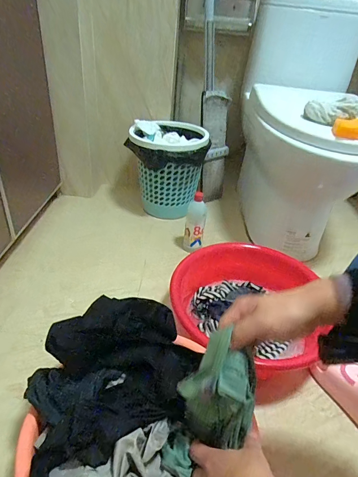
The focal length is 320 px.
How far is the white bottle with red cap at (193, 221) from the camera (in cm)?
98.7
